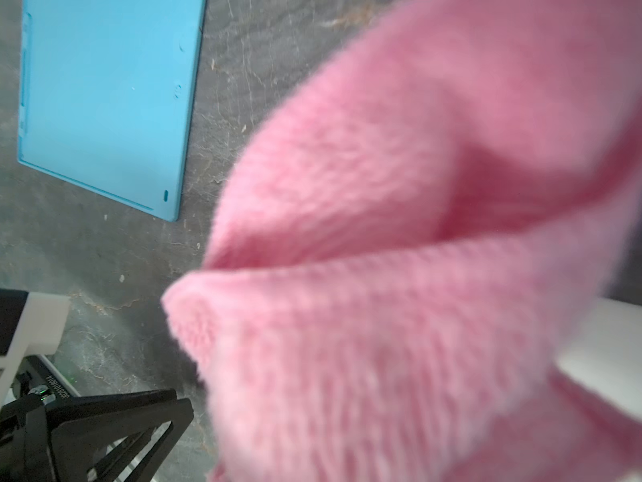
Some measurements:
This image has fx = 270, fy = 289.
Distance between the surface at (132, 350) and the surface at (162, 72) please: A string stretched from the surface at (132, 350) to the surface at (162, 72) would measure 237 mm.
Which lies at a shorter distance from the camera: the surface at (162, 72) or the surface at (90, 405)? Comparing the surface at (162, 72) and the surface at (90, 405), the smaller distance from the camera belongs to the surface at (90, 405).
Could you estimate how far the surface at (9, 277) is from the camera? The camera is separated from the surface at (9, 277) by 348 mm.
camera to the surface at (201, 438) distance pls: The surface at (201, 438) lies at roughly 216 mm from the camera.
